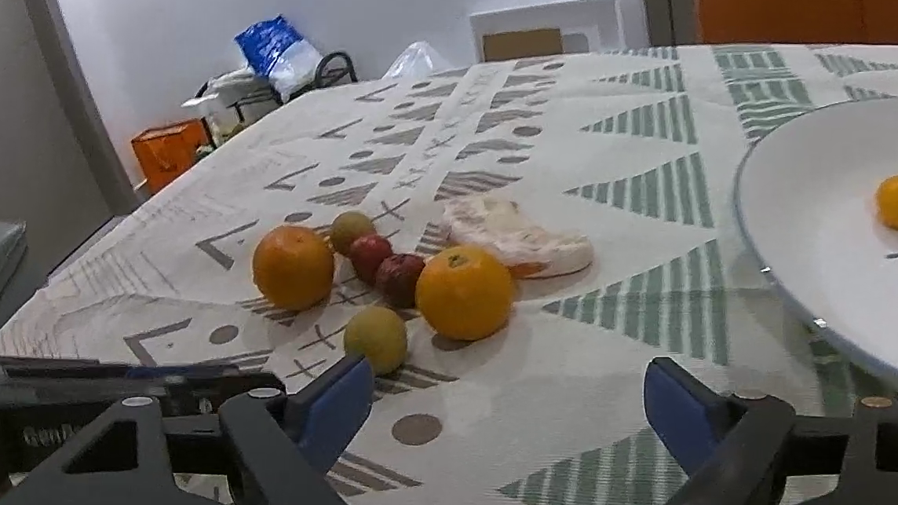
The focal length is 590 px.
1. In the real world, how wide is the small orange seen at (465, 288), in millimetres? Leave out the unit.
38
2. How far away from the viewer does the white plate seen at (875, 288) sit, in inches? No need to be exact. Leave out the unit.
8
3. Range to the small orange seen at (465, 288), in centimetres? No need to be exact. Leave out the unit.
22
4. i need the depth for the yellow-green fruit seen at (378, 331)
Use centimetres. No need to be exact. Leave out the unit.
22
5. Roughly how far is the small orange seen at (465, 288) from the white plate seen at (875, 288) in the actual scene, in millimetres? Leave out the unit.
161
